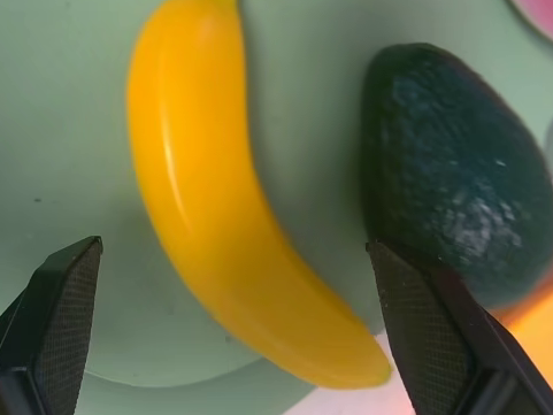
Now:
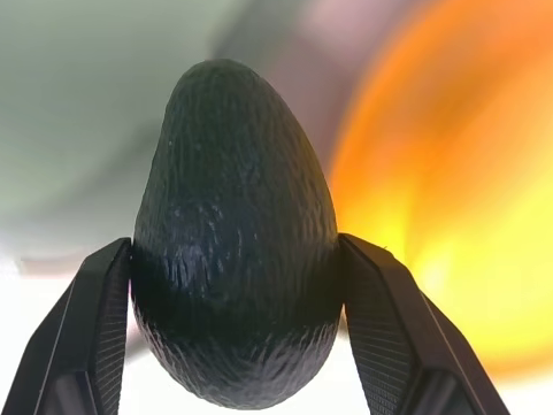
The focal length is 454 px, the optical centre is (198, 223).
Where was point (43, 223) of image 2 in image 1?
[152, 401]
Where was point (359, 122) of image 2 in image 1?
hidden
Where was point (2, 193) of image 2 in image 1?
[125, 363]
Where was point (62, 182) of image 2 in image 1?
[191, 364]
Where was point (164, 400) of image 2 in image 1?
out of view
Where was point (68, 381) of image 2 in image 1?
on the gripper
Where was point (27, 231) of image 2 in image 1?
[131, 406]
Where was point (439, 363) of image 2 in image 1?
on the gripper
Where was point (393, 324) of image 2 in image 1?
on the gripper
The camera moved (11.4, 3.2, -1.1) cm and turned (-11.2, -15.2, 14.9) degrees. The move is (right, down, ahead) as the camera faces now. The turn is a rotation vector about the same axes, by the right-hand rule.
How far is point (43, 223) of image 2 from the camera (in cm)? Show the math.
Match in image 1: (152, 401)
Lens distortion: small
With the camera's turn undone = (152, 401) rotated by (11.2, 15.2, -14.9) degrees = (306, 298)
Shift in x = 306 - 43 = 263 px
Pixels from centre = 306 - 198 = 108 px
Depth = (focal length * move right - pixels from centre * move ahead) / shift = (454 * 11.4 - 108 * (-1.1)) / 263 = (5175.6 - (-118.8)) / 263 = 5294.4 / 263 = 20.1 cm
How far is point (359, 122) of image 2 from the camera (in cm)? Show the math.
Match in image 1: hidden, so can't triangulate
Depth by eye ≈ 18.3 cm
